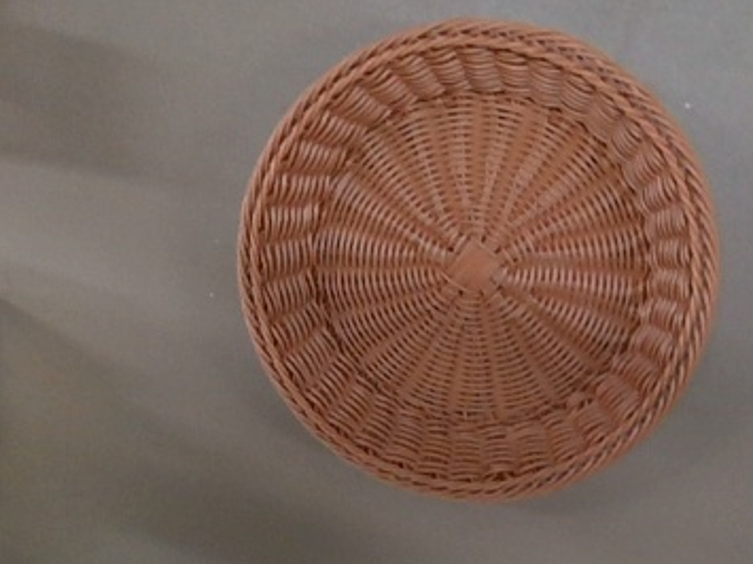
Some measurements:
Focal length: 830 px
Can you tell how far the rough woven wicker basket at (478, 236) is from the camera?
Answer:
53.3 cm
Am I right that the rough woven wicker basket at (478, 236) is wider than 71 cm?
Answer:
nope
